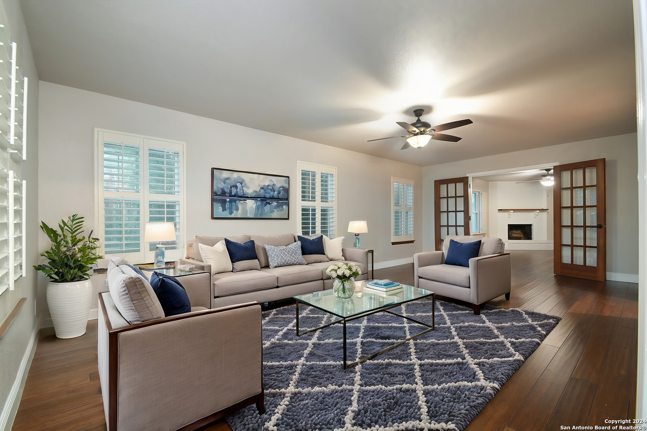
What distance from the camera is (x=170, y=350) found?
4.89 feet

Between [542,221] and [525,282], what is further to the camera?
[542,221]

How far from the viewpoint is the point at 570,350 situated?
2.58m

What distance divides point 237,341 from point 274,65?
7.75 ft

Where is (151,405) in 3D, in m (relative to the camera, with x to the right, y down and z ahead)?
(-0.79, 0.87, 1.44)

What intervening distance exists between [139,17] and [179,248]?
2649mm

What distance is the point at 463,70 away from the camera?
2.95 metres

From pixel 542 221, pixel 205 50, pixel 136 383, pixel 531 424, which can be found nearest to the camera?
pixel 136 383

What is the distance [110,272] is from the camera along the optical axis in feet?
6.84

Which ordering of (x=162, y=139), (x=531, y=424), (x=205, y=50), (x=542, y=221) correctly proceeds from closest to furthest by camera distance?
(x=531, y=424), (x=205, y=50), (x=162, y=139), (x=542, y=221)

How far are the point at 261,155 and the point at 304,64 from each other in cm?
224

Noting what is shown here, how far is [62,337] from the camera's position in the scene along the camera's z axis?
114 inches

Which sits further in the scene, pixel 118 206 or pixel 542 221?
pixel 542 221

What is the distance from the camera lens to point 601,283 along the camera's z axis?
5082mm

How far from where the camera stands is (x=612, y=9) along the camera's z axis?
2104 mm

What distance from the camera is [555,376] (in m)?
2.18

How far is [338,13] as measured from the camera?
7.12ft

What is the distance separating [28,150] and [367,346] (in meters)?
3.18

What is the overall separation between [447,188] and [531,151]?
6.00 feet

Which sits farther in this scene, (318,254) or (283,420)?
(318,254)

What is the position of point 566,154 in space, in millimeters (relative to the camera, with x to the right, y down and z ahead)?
(4460, -1125, 5801)

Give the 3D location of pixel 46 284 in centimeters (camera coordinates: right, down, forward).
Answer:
(-278, 69, 317)

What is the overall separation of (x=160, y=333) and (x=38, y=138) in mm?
2975
